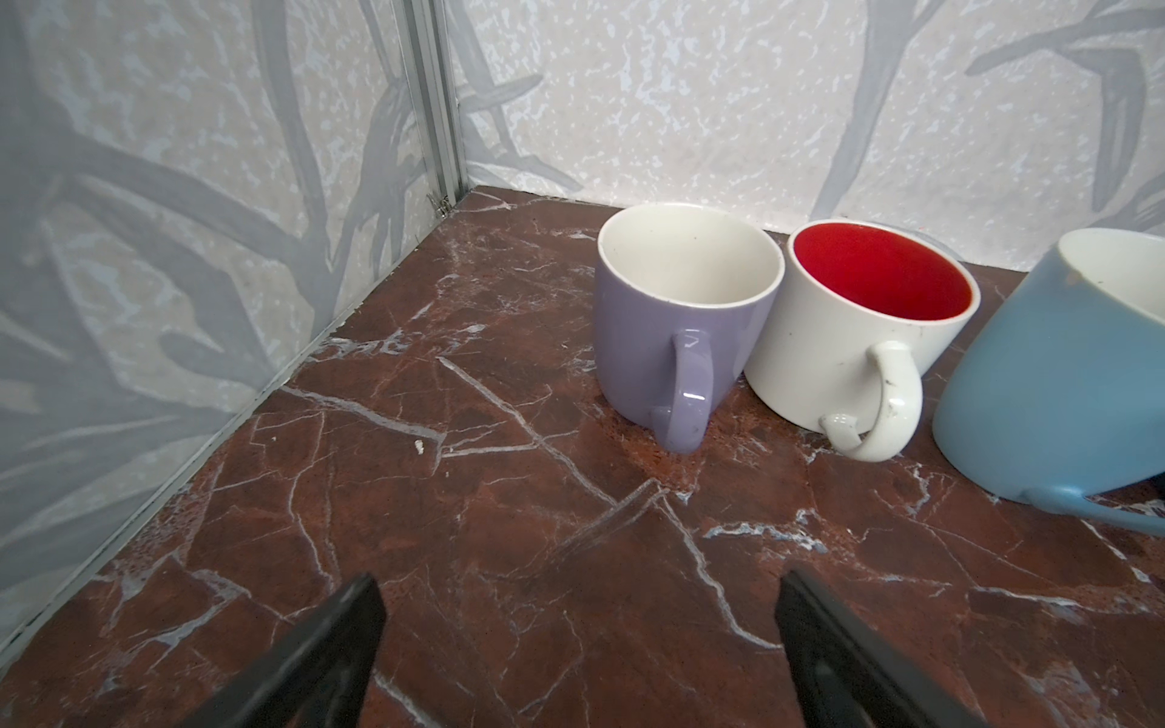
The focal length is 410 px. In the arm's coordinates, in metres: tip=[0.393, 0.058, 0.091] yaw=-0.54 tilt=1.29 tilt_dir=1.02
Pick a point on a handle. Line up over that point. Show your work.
Handle: pixel (681, 420)
Spot straight below the gripper: (571, 686)
Offset right in the image ≈ 0.041 m
Offset up in the image ≈ 0.066 m
Image right, in the arm's axes = (cos(yaw), sin(yaw)) = (cos(-0.54), sin(-0.54)) = (0.858, -0.514)
Image up, in the arm's axes = (-sin(yaw), cos(yaw)) = (0.514, 0.858)
Move = offset right · image right + offset up · image up = 0.041 · (0.858, -0.514) + 0.066 · (0.514, 0.858) = (0.069, 0.036) m
Goal = tip + move = (0.393, 0.058) + (0.069, 0.036) = (0.462, 0.094) m
Distance to move = √(0.069² + 0.036²) = 0.078 m
Lined up before the move (within 0.02 m)? 0.078 ≥ 0.02, so no
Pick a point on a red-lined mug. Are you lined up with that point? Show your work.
Red-lined mug: pixel (859, 322)
Spot straight below the gripper: (571, 686)
Offset right in the image ≈ 0.122 m
Offset up in the image ≈ 0.104 m
Image right, in the arm's axes = (cos(yaw), sin(yaw)) = (cos(-0.54), sin(-0.54)) = (0.858, -0.514)
Image up, in the arm's axes = (-sin(yaw), cos(yaw)) = (0.514, 0.858)
Move = offset right · image right + offset up · image up = 0.122 · (0.858, -0.514) + 0.104 · (0.514, 0.858) = (0.158, 0.027) m
Goal = tip + move = (0.393, 0.058) + (0.158, 0.027) = (0.551, 0.085) m
Distance to move = √(0.158² + 0.027²) = 0.160 m
Lined up (within 0.02 m)? 0.160 ≥ 0.02, so no
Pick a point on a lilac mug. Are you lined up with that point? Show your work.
Lilac mug: pixel (689, 271)
Spot straight below the gripper: (571, 686)
Offset right in the image ≈ 0.067 m
Offset up in the image ≈ 0.172 m
Image right, in the arm's axes = (cos(yaw), sin(yaw)) = (cos(-0.54), sin(-0.54)) = (0.858, -0.514)
Image up, in the arm's axes = (-sin(yaw), cos(yaw)) = (0.514, 0.858)
Move = offset right · image right + offset up · image up = 0.067 · (0.858, -0.514) + 0.172 · (0.514, 0.858) = (0.146, 0.113) m
Goal = tip + move = (0.393, 0.058) + (0.146, 0.113) = (0.539, 0.171) m
Distance to move = √(0.146² + 0.113²) = 0.185 m
Lined up (within 0.02 m)? 0.185 ≥ 0.02, so no
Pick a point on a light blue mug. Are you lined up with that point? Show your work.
Light blue mug: pixel (1050, 418)
Spot straight below the gripper: (571, 686)
Offset right in the image ≈ 0.198 m
Offset up in the image ≈ 0.073 m
Image right, in the arm's axes = (cos(yaw), sin(yaw)) = (cos(-0.54), sin(-0.54)) = (0.858, -0.514)
Image up, in the arm's axes = (-sin(yaw), cos(yaw)) = (0.514, 0.858)
Move = offset right · image right + offset up · image up = 0.198 · (0.858, -0.514) + 0.073 · (0.514, 0.858) = (0.207, -0.039) m
Goal = tip + move = (0.393, 0.058) + (0.207, -0.039) = (0.600, 0.019) m
Distance to move = √(0.207² + (-0.039)²) = 0.211 m
Lined up (within 0.02 m)? 0.211 ≥ 0.02, so no
